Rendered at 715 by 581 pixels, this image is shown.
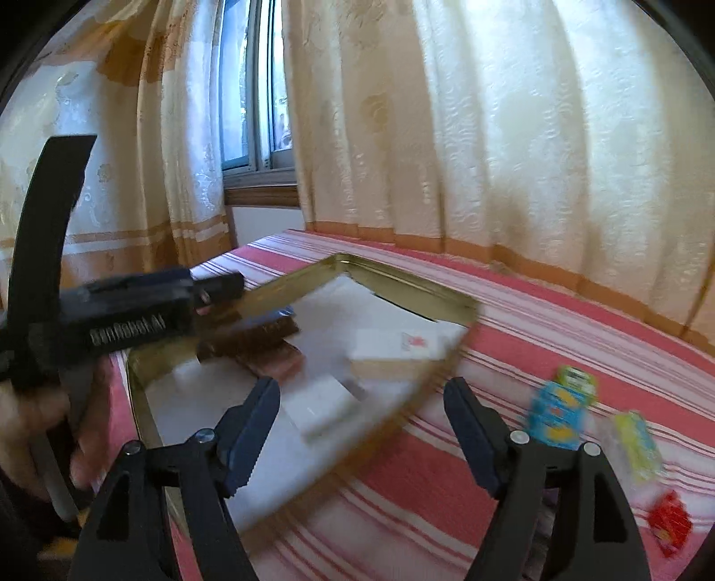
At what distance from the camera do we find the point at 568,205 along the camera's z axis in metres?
0.293

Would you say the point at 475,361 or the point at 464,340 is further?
the point at 475,361

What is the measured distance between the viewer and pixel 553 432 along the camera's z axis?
0.140 metres

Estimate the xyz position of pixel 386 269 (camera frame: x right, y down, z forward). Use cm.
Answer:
(3.0, -4.5, 32.1)

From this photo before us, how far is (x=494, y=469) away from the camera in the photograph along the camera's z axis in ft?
0.205

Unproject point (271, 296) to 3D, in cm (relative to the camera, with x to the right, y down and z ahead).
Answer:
(-10.1, -1.2, 29.6)

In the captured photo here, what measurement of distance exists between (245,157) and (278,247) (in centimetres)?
54.9

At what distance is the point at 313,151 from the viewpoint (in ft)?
1.663

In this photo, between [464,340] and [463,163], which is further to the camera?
[463,163]

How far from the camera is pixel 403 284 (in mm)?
310

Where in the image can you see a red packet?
[670, 523]

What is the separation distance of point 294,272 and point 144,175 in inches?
39.42

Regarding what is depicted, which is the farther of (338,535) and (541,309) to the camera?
(541,309)

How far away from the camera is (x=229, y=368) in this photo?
0.237m

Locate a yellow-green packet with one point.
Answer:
[634, 437]

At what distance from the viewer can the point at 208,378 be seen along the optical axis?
8.86 inches

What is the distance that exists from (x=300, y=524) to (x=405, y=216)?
0.475 m

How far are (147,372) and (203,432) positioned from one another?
8.03 inches

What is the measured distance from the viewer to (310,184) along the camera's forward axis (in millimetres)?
567

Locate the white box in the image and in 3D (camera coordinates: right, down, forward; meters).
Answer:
[397,346], at (0.030, 0.032, 0.223)
